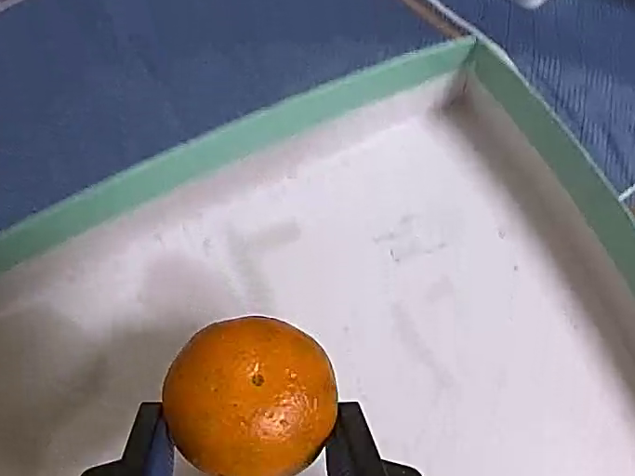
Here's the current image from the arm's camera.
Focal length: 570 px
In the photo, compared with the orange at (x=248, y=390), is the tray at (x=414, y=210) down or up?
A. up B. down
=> A.
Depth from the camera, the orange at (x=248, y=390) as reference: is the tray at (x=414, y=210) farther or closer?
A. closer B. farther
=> B.
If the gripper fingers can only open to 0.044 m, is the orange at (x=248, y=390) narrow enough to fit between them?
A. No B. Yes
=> B.
